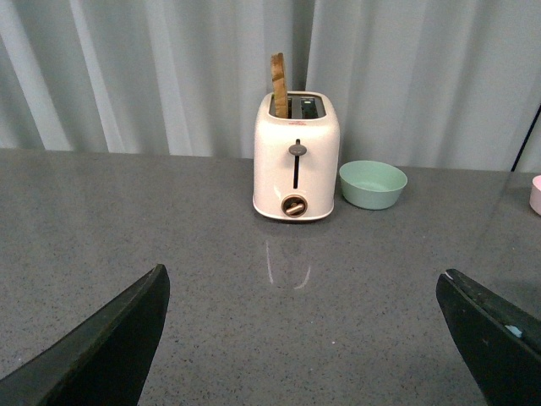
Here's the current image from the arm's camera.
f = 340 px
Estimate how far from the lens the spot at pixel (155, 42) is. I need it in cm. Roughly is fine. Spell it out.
sixty-four centimetres
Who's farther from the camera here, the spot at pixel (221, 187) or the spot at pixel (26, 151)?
the spot at pixel (26, 151)
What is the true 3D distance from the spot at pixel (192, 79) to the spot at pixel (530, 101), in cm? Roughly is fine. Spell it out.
sixty-seven centimetres
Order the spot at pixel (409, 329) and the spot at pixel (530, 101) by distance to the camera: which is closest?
the spot at pixel (409, 329)
